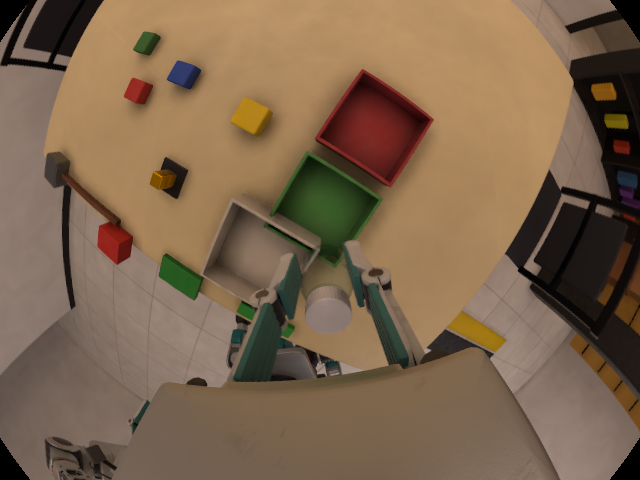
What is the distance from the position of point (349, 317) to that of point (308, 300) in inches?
1.18

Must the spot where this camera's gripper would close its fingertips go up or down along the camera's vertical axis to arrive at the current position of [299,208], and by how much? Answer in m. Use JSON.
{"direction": "up", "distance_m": 0.074}

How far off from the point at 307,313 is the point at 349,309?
0.03 meters

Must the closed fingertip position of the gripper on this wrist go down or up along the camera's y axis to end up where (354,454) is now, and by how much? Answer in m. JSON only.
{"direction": "down", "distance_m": 0.016}

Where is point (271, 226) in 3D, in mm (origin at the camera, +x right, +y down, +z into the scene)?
(-74, -21, 340)

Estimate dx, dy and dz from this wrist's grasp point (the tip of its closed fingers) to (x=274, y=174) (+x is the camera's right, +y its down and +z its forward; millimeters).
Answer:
(-74, -128, 176)

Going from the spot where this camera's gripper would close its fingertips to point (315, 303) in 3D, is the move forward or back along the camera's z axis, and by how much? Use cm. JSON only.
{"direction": "back", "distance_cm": 3.1}

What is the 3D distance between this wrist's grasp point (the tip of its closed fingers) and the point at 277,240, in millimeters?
223

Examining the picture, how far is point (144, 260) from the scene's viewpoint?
1.23 metres

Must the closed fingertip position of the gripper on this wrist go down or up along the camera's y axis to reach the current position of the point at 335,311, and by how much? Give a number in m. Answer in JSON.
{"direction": "down", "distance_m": 0.023}

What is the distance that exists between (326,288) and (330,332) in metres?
0.03

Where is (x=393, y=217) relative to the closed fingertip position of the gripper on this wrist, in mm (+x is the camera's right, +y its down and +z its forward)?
(122, -61, 197)

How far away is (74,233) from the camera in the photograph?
1.17 meters

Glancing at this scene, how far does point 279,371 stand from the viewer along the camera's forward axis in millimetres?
747

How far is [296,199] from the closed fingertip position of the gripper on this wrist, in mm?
210

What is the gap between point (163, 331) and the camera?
1434mm

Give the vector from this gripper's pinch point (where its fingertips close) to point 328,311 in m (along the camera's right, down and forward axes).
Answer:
(0.004, 0.023, -0.028)

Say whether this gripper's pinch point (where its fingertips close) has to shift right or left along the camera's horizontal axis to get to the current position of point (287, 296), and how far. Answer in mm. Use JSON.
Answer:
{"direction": "left", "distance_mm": 22}

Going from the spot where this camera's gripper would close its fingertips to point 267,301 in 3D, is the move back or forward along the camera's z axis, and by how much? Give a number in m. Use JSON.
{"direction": "back", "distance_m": 0.049}

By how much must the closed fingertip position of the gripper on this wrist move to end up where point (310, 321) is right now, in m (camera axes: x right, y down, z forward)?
(-0.008, 0.031, -0.026)
